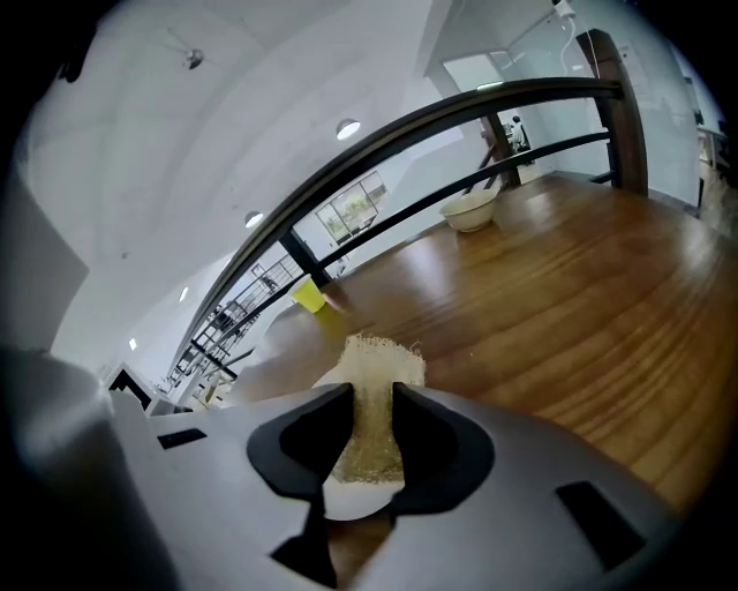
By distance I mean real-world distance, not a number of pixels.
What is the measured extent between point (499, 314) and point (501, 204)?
325 mm

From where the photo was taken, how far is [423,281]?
0.264 metres

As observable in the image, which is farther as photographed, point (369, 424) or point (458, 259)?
point (458, 259)

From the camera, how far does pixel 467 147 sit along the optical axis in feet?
4.722

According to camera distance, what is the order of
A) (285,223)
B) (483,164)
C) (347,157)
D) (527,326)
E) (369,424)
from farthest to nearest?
(483,164)
(285,223)
(347,157)
(527,326)
(369,424)

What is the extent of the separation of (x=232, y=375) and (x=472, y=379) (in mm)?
1702

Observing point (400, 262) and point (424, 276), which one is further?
point (400, 262)

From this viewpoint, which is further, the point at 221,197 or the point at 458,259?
the point at 221,197

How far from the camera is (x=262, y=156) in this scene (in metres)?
2.962

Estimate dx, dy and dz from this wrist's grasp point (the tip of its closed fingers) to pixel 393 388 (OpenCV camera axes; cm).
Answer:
(2.0, 0.0, -1.2)

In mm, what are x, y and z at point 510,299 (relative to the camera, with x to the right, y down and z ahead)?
(142, 2, 152)

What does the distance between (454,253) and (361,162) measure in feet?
1.215

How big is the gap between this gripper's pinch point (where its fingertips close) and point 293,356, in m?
0.260

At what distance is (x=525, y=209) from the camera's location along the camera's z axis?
247 mm

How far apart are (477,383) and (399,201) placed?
202.9cm

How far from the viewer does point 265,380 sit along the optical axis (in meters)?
0.301

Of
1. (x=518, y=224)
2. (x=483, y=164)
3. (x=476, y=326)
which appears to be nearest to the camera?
(x=476, y=326)

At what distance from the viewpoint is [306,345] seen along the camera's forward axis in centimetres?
31.6

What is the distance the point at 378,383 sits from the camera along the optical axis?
0.104 metres

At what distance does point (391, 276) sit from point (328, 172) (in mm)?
365

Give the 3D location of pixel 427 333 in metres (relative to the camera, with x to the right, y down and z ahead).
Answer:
(0.061, 0.039, 0.186)

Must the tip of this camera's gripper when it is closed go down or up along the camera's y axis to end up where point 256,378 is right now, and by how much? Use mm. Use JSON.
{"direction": "down", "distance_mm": 128}

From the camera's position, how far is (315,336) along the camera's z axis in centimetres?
32.4

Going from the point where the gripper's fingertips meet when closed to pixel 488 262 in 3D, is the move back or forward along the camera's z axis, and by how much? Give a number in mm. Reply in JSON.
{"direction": "forward", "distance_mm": 104}

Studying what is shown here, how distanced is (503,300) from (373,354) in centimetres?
14.8

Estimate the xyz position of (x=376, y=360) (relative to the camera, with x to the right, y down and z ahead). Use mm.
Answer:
(3, 41, 110)

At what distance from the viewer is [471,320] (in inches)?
6.49
